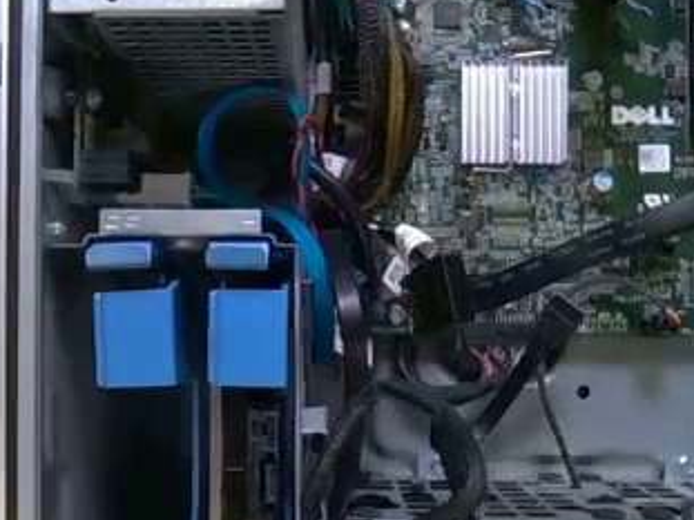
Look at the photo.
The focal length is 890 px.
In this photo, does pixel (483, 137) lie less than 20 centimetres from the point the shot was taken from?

No

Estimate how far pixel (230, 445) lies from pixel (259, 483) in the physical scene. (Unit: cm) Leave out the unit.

1.3

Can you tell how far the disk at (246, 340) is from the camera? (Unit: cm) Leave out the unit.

23.4

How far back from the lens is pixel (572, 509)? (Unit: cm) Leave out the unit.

31.1

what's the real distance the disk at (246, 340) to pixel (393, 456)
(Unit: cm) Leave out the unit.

16.4

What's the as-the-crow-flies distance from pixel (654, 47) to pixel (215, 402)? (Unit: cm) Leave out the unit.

25.1

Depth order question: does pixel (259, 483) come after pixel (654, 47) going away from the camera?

No

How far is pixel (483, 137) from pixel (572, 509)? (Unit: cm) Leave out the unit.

15.3

